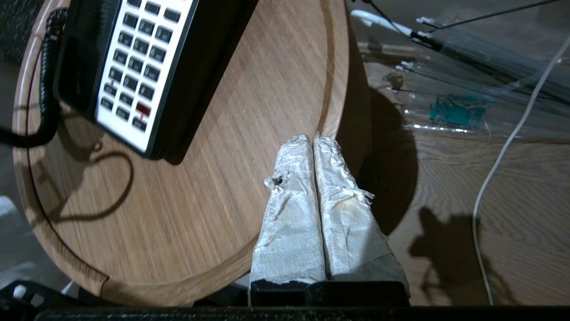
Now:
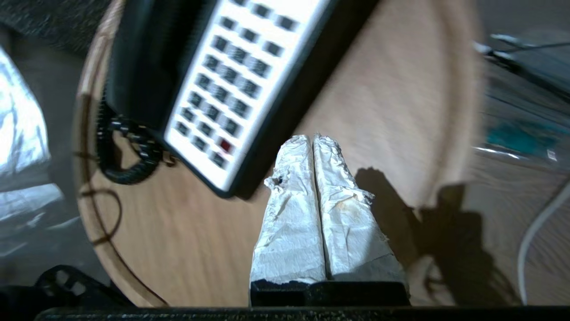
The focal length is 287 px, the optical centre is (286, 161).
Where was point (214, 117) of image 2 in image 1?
[135, 88]
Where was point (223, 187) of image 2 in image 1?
[146, 149]
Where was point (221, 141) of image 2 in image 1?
[138, 105]
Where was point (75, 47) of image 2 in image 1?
[17, 55]
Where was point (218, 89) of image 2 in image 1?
[133, 61]
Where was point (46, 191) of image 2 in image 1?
[0, 204]
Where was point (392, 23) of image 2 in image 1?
out of view
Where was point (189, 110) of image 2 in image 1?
[110, 84]
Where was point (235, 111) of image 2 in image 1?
[148, 77]
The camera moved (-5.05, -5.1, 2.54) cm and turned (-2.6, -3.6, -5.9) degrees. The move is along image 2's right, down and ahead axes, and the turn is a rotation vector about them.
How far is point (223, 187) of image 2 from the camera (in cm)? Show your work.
Match in image 1: (146, 149)
Lens distortion: small
Without the rotation = (146, 149) rotated by (2.6, 3.6, 5.9) degrees = (170, 123)
Parallax in y = 123 − 187 = -64 px
Pixels from centre = 123 − 161 = -38 px
Depth = (focal length × move down − pixels from centre × move ahead) / parallax = (287 × (-5.1) − (-38) × 2.54) / (-64) = (-1463.7 − (-96.52)) / (-64) = -1367.18 / (-64) = 21.4 cm
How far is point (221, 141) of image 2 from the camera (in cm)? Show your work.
Match in image 1: (138, 105)
Lens distortion: small
Without the rotation = (138, 105) rotated by (2.6, 3.6, 5.9) degrees = (166, 79)
Parallax in y = 79 − 141 = -62 px
Pixels from centre = 79 − 161 = -82 px
Depth = (focal length × move down − pixels from centre × move ahead) / parallax = (287 × (-5.1) − (-82) × 2.54) / (-62) = (-1463.7 − (-208.28)) / (-62) = -1255.42 / (-62) = 20.2 cm
